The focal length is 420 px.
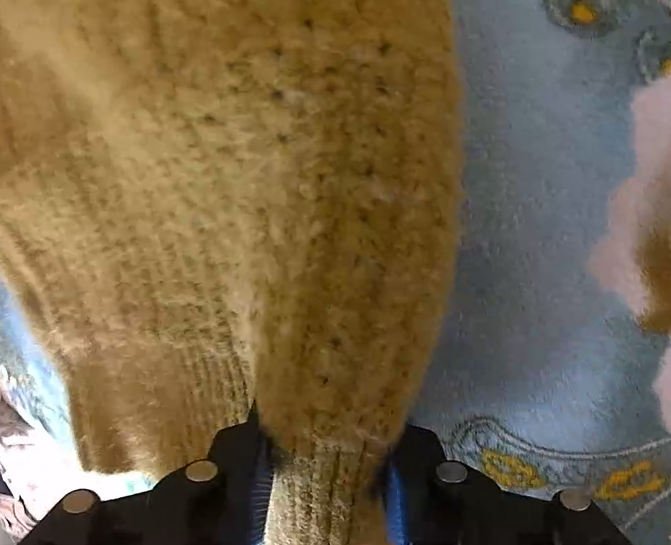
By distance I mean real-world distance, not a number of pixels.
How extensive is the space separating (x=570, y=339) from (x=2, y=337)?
636 mm

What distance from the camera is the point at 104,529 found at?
2.38 inches

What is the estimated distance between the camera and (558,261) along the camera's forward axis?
0.102 metres

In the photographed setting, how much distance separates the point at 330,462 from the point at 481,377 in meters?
0.061

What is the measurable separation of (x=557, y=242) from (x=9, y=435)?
83.7cm

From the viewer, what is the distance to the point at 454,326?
0.419ft

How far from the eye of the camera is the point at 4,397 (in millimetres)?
559

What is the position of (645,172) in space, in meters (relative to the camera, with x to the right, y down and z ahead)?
(0.081, -0.026, 0.083)

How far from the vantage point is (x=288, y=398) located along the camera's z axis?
9.9cm

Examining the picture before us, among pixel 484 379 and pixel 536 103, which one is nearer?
pixel 536 103

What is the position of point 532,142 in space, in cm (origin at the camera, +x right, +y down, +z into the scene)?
(5.2, -3.4, 9.6)

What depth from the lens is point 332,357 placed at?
9.6 centimetres

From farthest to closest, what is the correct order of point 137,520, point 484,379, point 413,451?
point 484,379
point 413,451
point 137,520

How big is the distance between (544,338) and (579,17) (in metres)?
0.093

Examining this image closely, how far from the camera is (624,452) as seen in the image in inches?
4.32

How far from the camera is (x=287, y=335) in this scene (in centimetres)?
10.0

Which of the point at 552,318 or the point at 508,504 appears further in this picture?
the point at 552,318

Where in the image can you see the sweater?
[206,134]
